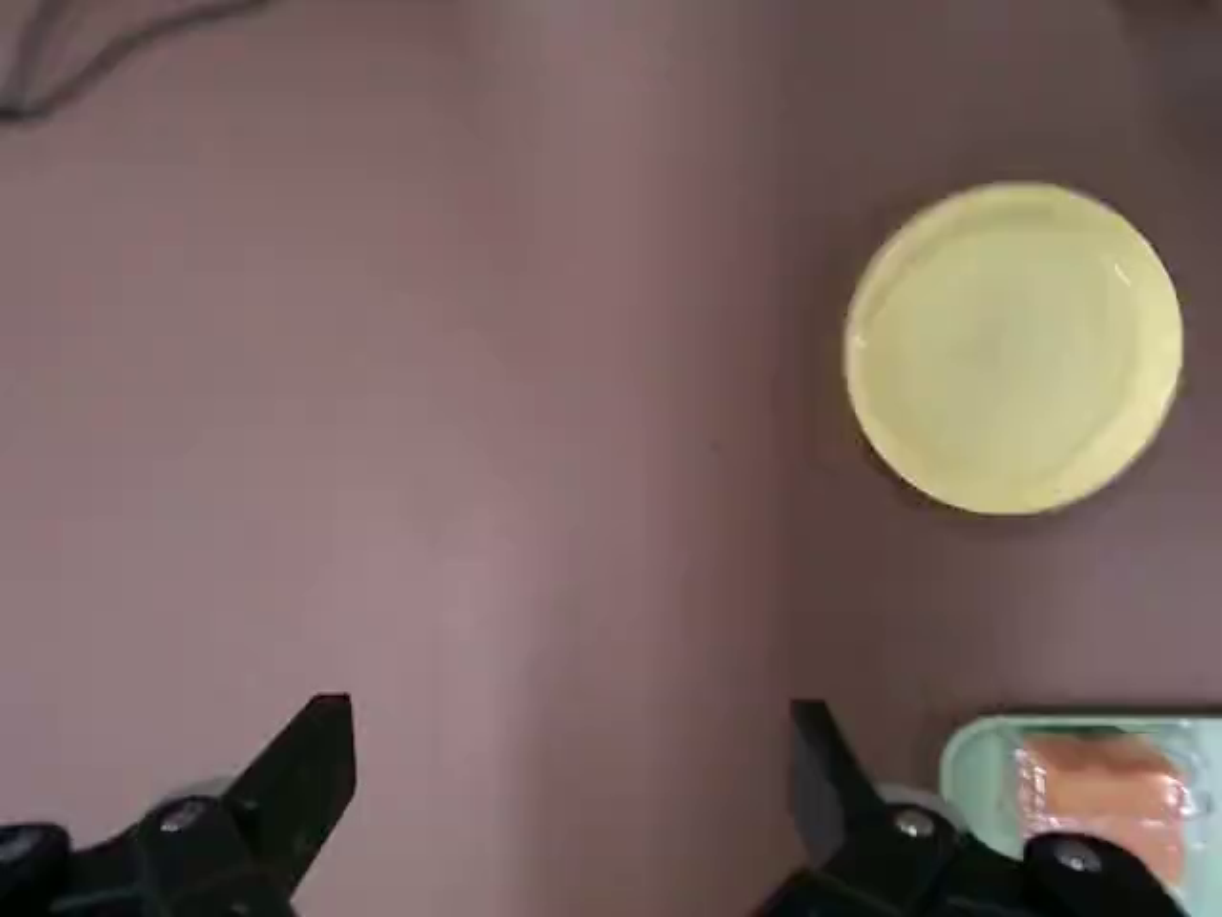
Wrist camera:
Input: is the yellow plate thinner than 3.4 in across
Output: no
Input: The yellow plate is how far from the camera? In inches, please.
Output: ~17.0 in
